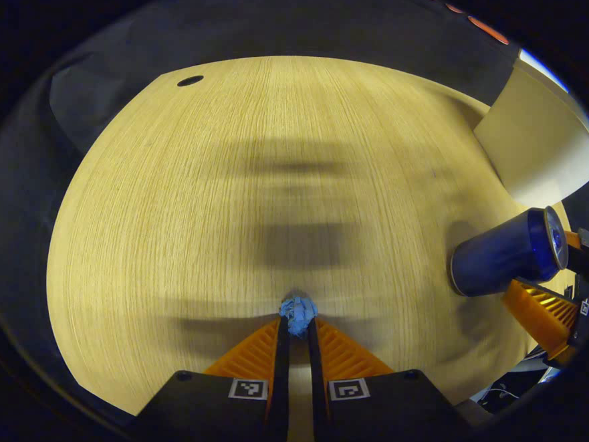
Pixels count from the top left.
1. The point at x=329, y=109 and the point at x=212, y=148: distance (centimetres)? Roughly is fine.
~16 cm
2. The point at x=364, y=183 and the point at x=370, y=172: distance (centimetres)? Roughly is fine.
~2 cm
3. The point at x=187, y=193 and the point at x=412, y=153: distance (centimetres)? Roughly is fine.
~26 cm
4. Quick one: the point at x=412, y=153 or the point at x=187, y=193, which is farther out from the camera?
It would be the point at x=412, y=153.
